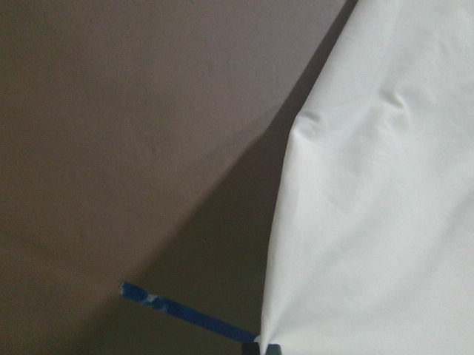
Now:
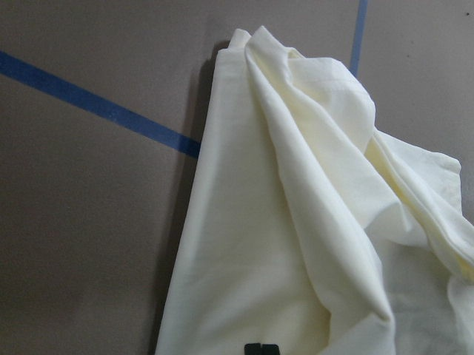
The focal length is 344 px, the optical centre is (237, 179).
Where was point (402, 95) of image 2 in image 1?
out of view
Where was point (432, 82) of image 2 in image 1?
out of view
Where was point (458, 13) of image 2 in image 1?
out of view
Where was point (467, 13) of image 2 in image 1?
out of view
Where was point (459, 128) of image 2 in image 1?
out of view
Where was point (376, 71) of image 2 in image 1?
out of view
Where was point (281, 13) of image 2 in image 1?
out of view
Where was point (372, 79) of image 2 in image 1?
out of view
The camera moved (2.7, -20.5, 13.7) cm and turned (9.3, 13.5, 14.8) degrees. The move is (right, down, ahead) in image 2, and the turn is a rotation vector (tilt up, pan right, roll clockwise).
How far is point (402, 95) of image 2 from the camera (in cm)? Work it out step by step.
In image 1: out of view, so can't triangulate
Depth ≈ 32.3 cm
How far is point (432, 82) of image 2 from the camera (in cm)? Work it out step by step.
In image 1: out of view, so can't triangulate
Depth ≈ 35.8 cm
